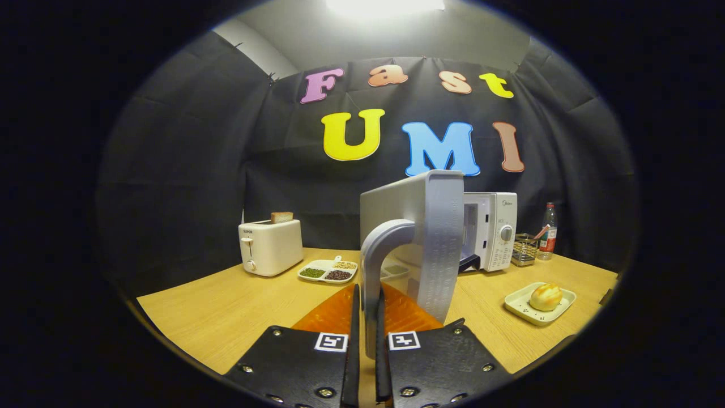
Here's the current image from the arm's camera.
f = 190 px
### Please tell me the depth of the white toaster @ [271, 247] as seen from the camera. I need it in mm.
The camera is 442 mm from the white toaster @ [271, 247].

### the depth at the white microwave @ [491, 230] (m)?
The white microwave @ [491, 230] sits about 0.371 m away.

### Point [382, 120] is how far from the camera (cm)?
Its depth is about 78.7 cm.

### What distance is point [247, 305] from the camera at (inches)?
10.8 in from the camera.

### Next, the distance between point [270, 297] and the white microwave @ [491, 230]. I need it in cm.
About 53.7 cm, straight-line.

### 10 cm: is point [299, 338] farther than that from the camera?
No.

